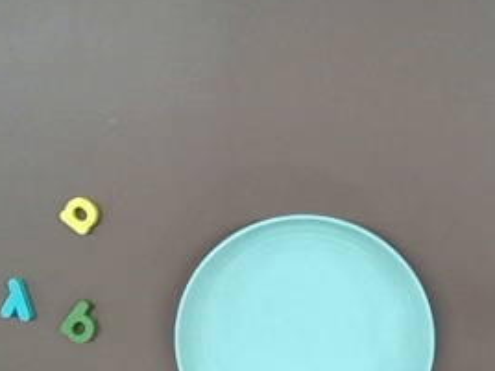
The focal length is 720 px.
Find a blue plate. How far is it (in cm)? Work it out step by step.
Position in the image: (307, 333)
Edge pixels: (176, 340), (433, 340)
Apparent span = 433 - 176 = 257 px
Actual span ~ 19.6 cm
Depth = focal length * actual span / apparent span = 720 * 19.6 / 257 = 54.9 cm
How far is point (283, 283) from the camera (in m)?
0.558
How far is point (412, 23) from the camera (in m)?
0.520
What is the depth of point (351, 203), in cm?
54.9
